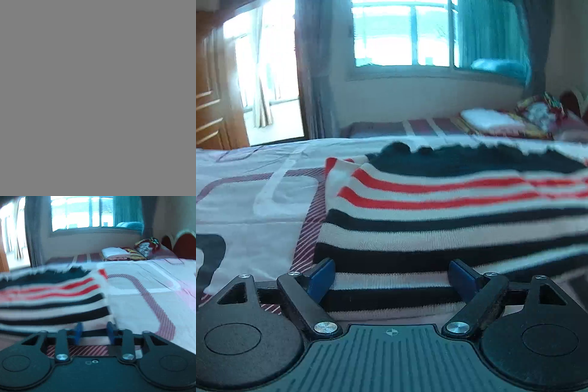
**Question:** What's the distance from my viewpoint to the bed sheet seen at (151, 301) in inches?
**Answer:** about 9.5 in

**Question:** please estimate depth for the spot at (79, 253)
Give it in inches.
**Answer:** about 71.0 in

**Question:** Can you tell me which is farther away, the spot at (115, 311) or the spot at (115, 288)?
**Answer:** the spot at (115, 288)

**Question:** From this vantage point, how far off is the spot at (102, 210) in inches?
**Answer:** about 61.7 in

**Question:** Which is closest to the camera between the spot at (54, 236) and the spot at (99, 282)?
**Answer:** the spot at (99, 282)

**Question:** How far back from the lens is the spot at (154, 228) in inches?
**Answer:** about 62.8 in

**Question:** what is distance between the spot at (154, 228) and the spot at (99, 282)
Give it in inches.
**Answer:** about 80.1 in

